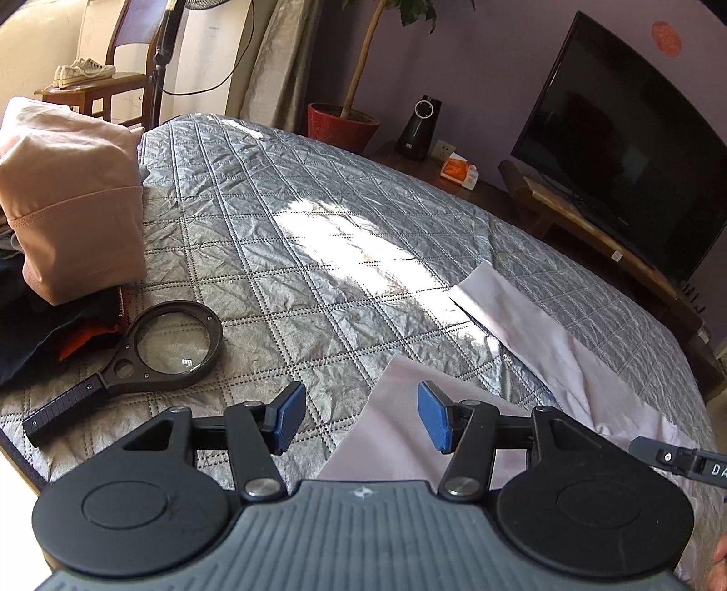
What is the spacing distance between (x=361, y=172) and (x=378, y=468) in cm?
46.1

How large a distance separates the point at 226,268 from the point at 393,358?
0.17 metres

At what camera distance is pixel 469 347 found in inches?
11.94

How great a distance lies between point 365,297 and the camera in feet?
1.01

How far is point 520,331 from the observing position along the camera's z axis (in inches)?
13.72

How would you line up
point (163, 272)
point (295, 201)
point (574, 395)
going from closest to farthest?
point (163, 272) < point (574, 395) < point (295, 201)

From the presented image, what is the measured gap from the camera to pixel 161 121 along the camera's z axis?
0.97 meters

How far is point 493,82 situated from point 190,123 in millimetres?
1195

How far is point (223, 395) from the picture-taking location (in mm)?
197

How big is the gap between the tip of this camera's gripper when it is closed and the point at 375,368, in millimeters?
123

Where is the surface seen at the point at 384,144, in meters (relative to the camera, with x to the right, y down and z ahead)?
(0.091, -0.643, 1.201)

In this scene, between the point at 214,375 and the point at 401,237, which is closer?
the point at 214,375

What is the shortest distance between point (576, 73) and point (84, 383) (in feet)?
4.44

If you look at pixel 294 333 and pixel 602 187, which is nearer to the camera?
pixel 294 333

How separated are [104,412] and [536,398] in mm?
357

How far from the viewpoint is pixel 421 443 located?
0.706ft

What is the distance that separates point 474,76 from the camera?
107.4cm

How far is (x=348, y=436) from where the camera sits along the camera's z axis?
0.20 m

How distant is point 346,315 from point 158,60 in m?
1.07

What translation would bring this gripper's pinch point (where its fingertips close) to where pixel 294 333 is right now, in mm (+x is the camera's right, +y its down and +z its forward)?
(-51, -14, 120)

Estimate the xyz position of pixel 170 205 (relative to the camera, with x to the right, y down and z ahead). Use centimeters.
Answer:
(-21.5, -11.4, 31.4)

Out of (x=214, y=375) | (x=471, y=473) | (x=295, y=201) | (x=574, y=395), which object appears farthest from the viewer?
(x=295, y=201)

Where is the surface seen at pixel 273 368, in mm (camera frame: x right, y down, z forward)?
(-62, 44, 224)

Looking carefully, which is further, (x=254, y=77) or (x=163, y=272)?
(x=254, y=77)

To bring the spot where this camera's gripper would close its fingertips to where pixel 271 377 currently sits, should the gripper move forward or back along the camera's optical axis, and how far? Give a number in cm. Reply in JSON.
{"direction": "forward", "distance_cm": 8.8}

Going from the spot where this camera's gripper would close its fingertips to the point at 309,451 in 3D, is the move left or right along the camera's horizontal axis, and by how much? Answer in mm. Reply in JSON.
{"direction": "left", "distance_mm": 32}

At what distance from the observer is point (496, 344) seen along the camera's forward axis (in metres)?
0.32
